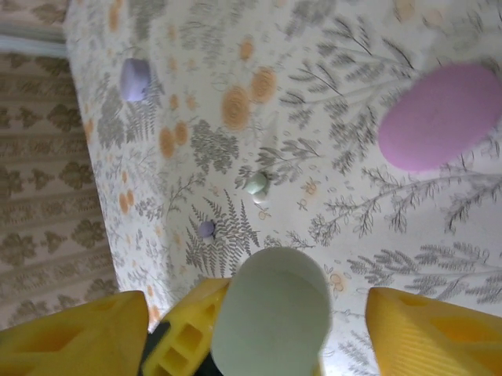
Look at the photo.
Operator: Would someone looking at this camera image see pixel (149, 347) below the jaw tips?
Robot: Yes.
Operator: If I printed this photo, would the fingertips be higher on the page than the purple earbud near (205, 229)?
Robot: No.
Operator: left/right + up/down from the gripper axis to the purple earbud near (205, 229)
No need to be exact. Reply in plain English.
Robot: You'd move 5 centimetres left and 12 centimetres down.
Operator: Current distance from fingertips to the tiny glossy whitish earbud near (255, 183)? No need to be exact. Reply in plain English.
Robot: 18 centimetres.
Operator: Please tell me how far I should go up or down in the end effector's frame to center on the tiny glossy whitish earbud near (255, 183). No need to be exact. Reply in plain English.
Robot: Shift 4 centimetres down.
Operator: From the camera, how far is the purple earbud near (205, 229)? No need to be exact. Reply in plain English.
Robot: It's about 34 centimetres away.
